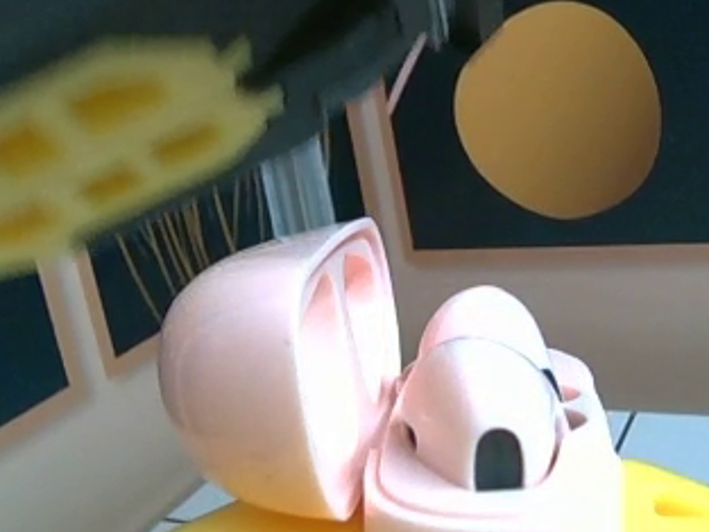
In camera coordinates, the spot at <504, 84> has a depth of 0.73 meters.
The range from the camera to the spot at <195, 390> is 0.08 meters.
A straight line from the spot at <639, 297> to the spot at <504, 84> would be 0.21 meters long.
